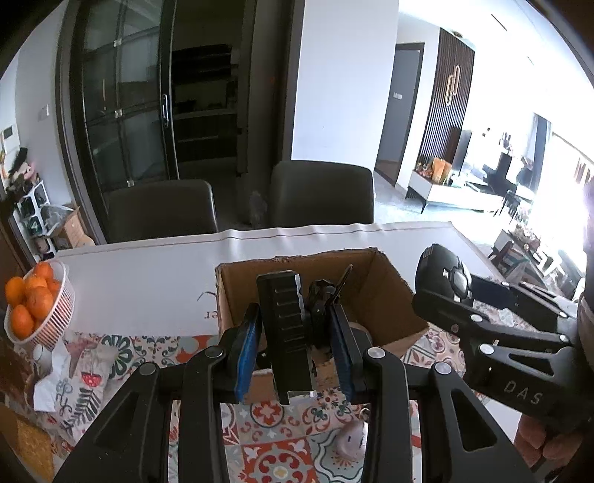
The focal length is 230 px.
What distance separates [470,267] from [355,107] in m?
1.12

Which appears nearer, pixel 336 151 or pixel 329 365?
pixel 329 365

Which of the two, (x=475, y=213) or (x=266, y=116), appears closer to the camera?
(x=266, y=116)

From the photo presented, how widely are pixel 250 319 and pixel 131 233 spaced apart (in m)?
0.65

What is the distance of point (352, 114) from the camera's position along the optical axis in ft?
3.86

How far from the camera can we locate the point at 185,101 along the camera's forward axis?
240.1 centimetres

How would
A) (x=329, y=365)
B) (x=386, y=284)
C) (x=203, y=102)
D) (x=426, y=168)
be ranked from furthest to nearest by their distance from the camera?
(x=203, y=102) > (x=426, y=168) > (x=386, y=284) > (x=329, y=365)

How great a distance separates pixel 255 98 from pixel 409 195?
2184 mm

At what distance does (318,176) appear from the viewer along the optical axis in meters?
0.74

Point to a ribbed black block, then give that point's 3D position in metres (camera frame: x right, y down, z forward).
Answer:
(283, 327), at (-0.005, 0.035, 0.103)

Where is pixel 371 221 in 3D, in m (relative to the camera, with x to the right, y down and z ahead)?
(0.284, -0.115, 0.810)

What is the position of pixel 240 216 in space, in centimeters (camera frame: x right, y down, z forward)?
(-44.2, -29.1, 180.4)

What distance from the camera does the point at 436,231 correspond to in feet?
2.22

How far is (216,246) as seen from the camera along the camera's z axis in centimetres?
53.6

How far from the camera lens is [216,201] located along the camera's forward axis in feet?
6.87

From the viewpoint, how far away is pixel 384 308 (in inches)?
12.58

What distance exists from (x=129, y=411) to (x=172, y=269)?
1.550ft

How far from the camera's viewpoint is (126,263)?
0.46m
